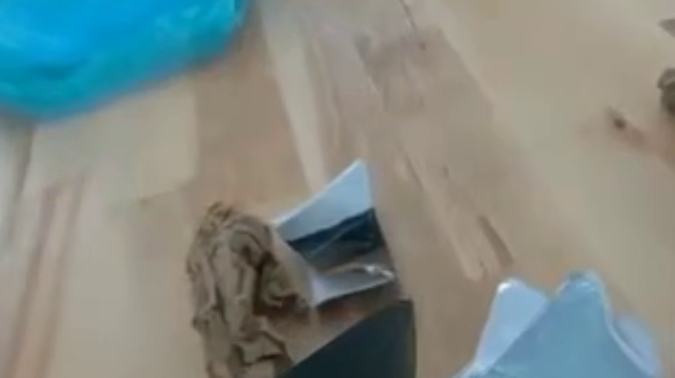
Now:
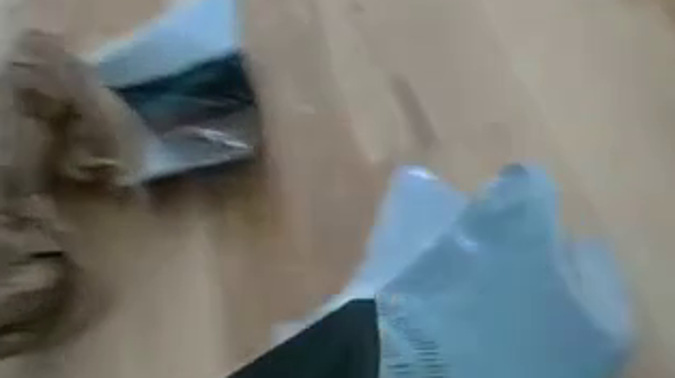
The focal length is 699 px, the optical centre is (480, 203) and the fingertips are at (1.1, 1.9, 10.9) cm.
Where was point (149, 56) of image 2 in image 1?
[311, 218]
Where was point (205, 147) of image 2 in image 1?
[362, 276]
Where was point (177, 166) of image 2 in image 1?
[341, 292]
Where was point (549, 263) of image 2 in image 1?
[607, 334]
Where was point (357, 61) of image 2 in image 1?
[452, 208]
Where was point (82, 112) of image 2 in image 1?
[275, 260]
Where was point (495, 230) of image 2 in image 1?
[568, 317]
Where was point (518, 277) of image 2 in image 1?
[587, 346]
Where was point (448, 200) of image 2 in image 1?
[537, 298]
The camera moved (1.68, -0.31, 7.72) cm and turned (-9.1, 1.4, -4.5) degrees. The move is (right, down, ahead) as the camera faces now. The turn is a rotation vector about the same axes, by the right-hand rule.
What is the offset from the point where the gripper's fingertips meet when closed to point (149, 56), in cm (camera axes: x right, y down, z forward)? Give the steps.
Same point in image 1: (311, 218)
Lens distortion: small
Corrected for the turn = (311, 218) rotated by (9.1, -1.4, 4.5) degrees = (295, 92)
Disparity in x = 295 - 149 = 146 px
Pixels from centre = 295 - 480 = -185 px
Depth = (focal length × move right - pixels from centre × move ahead) / disparity = (699 × 1.68 - (-185) × 7.72) / 146 = (1174.32 - (-1428.2)) / 146 = 2602.52 / 146 = 17.8 cm
Right of the camera = (x - centre x) × depth / focal length = (149 - 480) × 17.8 / 699 = -8.4 cm
Down from the camera = (y - centre y) × depth / focal length = (56 - 203) × 17.8 / 699 = -3.7 cm
From the fingertips = (right, down, depth) - fingertips = (-8.4, -3.7, 17.8) - (1.1, 1.9, 10.9) = (-9.5, -5.6, 6.9) cm
Would closing now pinch that exact spot? no
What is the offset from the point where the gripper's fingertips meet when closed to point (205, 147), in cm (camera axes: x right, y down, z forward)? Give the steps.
Same point in image 1: (362, 276)
Lens distortion: small
Corrected for the turn = (362, 276) rotated by (9.1, -1.4, 4.5) degrees = (344, 155)
Disparity in x = 344 - 205 = 139 px
Pixels from centre = 344 - 480 = -136 px
Depth = (focal length × move right - pixels from centre × move ahead) / disparity = (699 × 1.68 - (-136) × 7.72) / 139 = (1174.32 - (-1049.92)) / 139 = 2224.24 / 139 = 16.0 cm
Right of the camera = (x - centre x) × depth / focal length = (205 - 480) × 16.0 / 699 = -6.3 cm
Down from the camera = (y - centre y) × depth / focal length = (147 - 203) × 16.0 / 699 = -1.3 cm
From the fingertips = (right, down, depth) - fingertips = (-6.3, -1.3, 16.0) - (1.1, 1.9, 10.9) = (-7.4, -3.2, 5.1) cm
Would closing now pinch that exact spot? no
